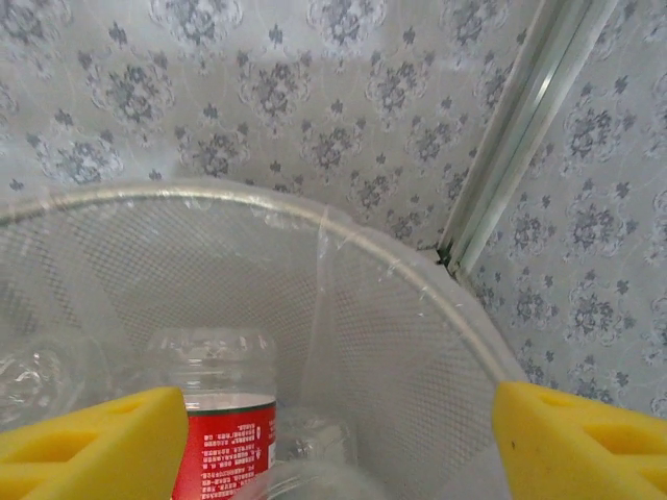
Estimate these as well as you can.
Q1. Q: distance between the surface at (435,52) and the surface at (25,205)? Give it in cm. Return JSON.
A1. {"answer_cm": 34.0}

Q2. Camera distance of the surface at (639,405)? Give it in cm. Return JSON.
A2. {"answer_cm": 35.7}

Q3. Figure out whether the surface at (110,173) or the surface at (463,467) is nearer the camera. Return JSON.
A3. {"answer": "surface at (463,467)"}

